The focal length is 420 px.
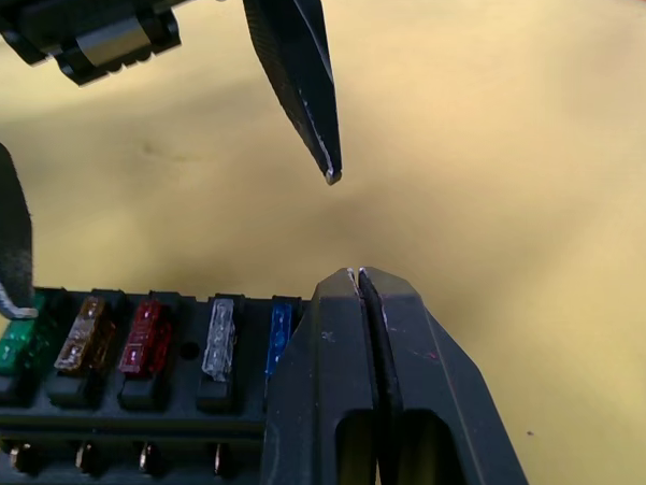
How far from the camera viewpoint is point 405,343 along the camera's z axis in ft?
0.221

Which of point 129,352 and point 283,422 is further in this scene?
point 129,352

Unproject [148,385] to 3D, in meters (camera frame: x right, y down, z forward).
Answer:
(-0.037, 0.031, 0.089)

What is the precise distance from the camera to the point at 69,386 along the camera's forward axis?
88 millimetres

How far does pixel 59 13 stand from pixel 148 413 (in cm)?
9.6

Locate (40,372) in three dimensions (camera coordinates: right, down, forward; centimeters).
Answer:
(-6.4, 2.9, 9.3)

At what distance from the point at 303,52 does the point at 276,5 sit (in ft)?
0.045

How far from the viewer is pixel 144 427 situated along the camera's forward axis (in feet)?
0.303

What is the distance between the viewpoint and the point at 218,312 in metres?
0.101

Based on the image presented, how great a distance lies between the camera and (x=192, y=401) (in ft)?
0.304

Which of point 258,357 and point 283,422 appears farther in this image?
point 258,357

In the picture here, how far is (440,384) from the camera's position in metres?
0.062

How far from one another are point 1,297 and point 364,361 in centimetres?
7.8

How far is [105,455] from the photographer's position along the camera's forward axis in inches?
4.05

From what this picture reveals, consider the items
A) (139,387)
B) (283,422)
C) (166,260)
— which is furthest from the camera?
(166,260)

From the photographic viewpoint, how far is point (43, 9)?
98 mm

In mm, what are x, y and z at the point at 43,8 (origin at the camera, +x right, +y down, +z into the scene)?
(-66, -55, 98)

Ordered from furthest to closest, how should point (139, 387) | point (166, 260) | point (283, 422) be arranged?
point (166, 260), point (139, 387), point (283, 422)

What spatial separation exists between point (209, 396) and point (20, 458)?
53 millimetres

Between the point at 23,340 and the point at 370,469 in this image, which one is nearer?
the point at 370,469

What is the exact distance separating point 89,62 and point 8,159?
3.3 cm

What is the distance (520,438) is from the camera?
0.375 ft
